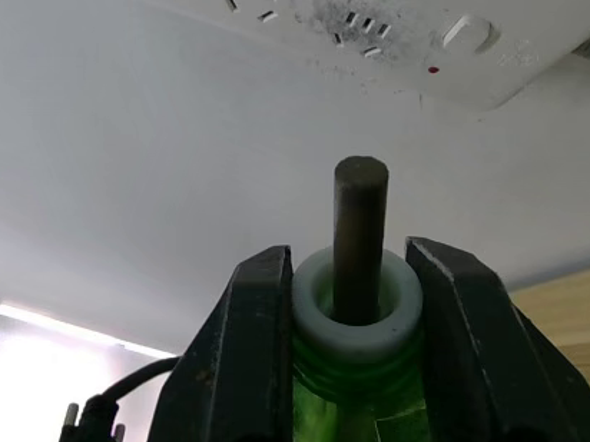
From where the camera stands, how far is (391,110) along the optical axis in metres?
0.294

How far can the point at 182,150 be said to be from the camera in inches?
16.05

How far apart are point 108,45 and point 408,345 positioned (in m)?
0.271

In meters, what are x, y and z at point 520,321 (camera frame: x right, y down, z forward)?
(0.029, 0.013, 0.072)

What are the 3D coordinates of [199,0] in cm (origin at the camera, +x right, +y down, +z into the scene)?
(-3.6, -8.3, 21.0)

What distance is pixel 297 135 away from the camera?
34.6 cm

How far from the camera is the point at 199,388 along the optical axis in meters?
0.066

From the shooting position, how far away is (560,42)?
0.595ft

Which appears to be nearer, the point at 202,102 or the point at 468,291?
the point at 468,291

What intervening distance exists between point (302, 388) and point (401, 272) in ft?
0.079

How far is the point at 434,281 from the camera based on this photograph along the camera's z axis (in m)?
0.085

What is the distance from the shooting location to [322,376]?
0.279ft

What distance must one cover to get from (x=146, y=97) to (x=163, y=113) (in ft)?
0.059

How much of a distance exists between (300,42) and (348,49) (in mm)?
19

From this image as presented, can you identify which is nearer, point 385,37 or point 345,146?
point 385,37

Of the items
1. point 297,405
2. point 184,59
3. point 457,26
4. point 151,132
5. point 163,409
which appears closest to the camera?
point 163,409

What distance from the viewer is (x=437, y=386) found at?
7.9cm

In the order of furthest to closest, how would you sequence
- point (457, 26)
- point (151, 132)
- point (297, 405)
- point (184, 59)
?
1. point (151, 132)
2. point (184, 59)
3. point (457, 26)
4. point (297, 405)

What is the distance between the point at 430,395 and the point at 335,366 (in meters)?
0.014

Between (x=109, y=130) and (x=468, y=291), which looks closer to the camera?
(x=468, y=291)

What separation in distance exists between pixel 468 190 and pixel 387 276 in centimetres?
29.5

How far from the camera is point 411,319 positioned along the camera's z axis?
0.083 meters

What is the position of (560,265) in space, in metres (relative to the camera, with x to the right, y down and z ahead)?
(0.214, 0.036, 0.445)
